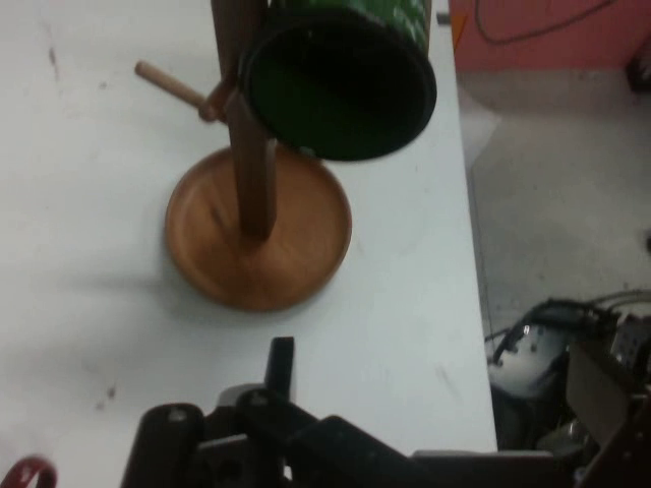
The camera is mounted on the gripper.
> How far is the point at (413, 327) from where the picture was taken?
~506mm.
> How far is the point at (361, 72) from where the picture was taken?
~359mm.
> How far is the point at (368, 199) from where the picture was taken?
~556mm.
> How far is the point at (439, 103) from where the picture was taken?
~612mm.
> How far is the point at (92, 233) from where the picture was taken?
~524mm.
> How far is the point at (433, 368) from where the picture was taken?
~493mm.
